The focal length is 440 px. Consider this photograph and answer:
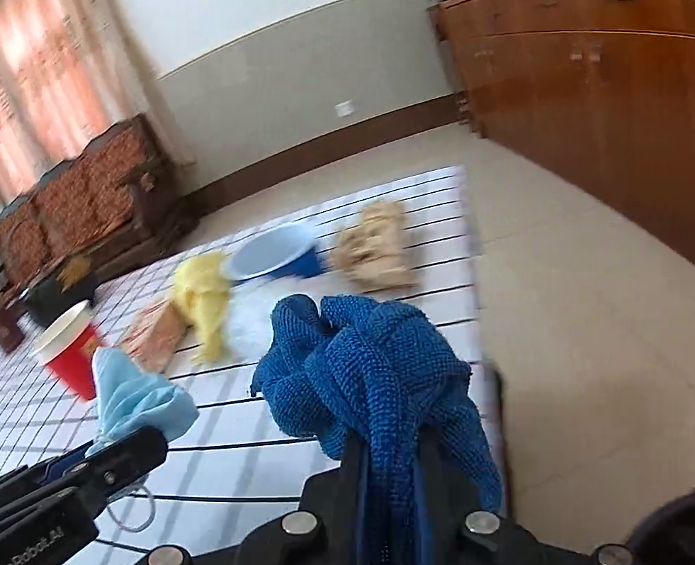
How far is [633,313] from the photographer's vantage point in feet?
2.568

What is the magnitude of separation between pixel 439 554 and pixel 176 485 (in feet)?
0.721

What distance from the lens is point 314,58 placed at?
2.363 m

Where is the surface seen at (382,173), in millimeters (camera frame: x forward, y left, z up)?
(2158, -173, 555)

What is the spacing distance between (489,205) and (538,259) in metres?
0.417

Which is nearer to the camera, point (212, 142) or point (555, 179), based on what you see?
point (555, 179)

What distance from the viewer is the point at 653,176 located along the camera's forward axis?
0.865m

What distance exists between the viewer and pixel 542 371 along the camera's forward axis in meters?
0.759

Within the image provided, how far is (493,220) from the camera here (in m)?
1.342

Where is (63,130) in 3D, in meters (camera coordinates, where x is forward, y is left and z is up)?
(2.342, 1.914, 1.066)

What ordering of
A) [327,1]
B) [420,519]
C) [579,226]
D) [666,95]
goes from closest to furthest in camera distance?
1. [420,519]
2. [666,95]
3. [579,226]
4. [327,1]

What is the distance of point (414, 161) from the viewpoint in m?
2.158

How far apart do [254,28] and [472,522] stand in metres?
2.748

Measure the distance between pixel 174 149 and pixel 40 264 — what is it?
1.274m

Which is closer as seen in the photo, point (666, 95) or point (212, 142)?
point (666, 95)

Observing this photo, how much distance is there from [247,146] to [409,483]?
2751 mm

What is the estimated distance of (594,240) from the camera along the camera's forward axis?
41.29 inches

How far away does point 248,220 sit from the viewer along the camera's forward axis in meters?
2.293

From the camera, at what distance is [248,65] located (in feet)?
7.709

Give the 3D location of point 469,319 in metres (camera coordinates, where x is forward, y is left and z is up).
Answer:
(0.260, -0.075, -0.022)

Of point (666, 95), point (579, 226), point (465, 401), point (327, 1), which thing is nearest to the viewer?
point (465, 401)

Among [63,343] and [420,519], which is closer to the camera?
[420,519]

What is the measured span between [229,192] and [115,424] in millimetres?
2731
